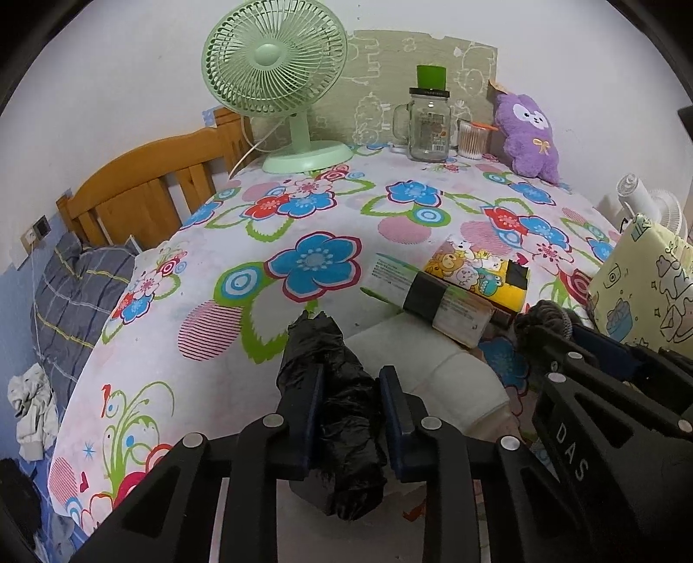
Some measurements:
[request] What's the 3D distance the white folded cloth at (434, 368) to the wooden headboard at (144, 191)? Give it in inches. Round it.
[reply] approximately 34 in
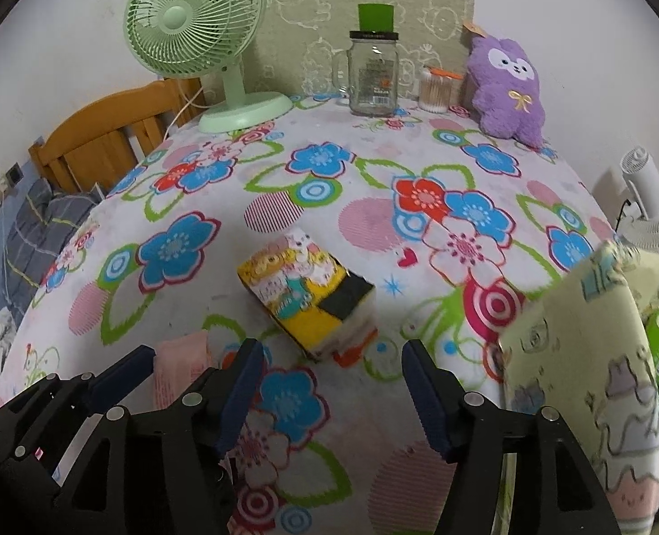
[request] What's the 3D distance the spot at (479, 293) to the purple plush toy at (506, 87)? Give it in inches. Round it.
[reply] approximately 15 in
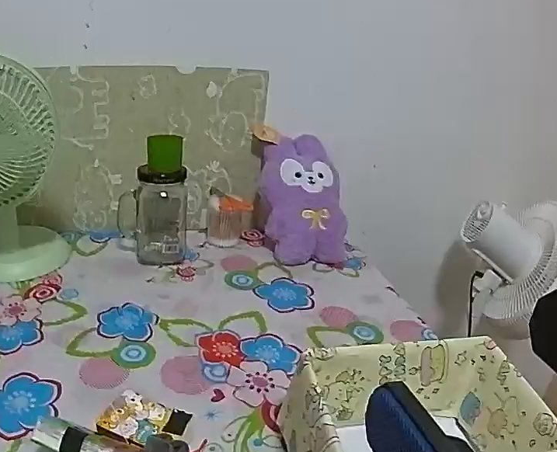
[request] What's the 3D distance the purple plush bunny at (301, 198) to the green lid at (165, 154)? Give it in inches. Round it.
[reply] approximately 9 in
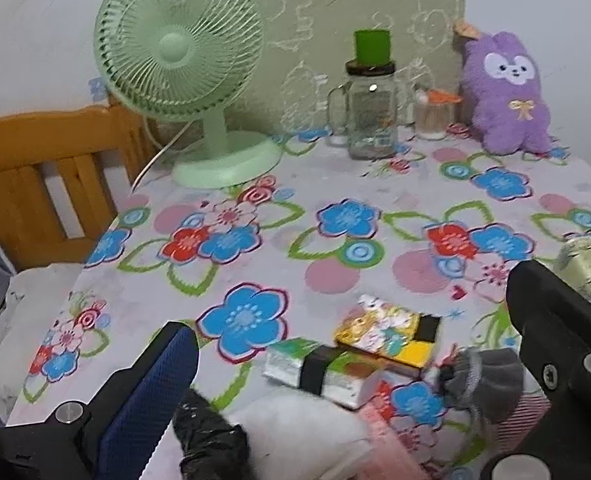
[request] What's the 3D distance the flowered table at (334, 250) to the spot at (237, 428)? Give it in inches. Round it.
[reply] approximately 9 in
